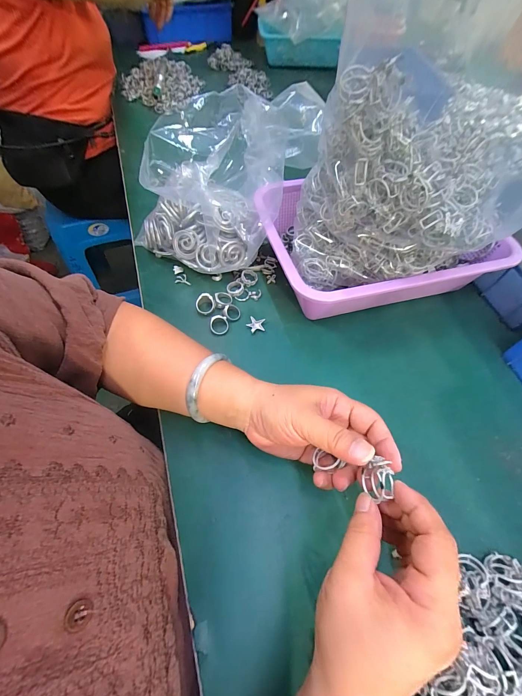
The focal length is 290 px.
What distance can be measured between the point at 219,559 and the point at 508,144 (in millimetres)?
837

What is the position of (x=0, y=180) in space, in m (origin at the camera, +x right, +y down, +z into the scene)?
(-1.052, -0.676, 1.172)

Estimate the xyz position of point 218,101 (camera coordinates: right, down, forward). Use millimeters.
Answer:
(-45, -259, 305)

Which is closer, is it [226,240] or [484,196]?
[484,196]

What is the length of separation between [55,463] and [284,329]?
0.895 ft

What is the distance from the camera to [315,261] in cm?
34.0

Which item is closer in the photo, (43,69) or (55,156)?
(43,69)

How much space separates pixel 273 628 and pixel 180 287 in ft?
1.215

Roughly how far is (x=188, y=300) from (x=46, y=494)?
26.8 centimetres

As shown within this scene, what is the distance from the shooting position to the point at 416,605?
0.149 metres

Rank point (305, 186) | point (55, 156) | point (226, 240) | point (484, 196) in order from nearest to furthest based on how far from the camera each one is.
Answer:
point (484, 196) < point (305, 186) < point (226, 240) < point (55, 156)

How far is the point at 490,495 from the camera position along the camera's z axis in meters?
0.281

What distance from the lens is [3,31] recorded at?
0.525 m

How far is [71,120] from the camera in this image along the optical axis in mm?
667

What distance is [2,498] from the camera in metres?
0.146

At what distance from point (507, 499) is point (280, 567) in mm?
227

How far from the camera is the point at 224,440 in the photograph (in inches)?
11.73

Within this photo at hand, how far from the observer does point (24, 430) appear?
6.39 inches

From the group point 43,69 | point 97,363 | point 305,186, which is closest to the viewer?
point 97,363

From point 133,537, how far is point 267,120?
650mm

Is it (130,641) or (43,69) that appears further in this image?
(43,69)

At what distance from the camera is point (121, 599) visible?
0.166 m

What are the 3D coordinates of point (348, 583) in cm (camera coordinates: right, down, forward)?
(4.9, 13.3, 16.5)
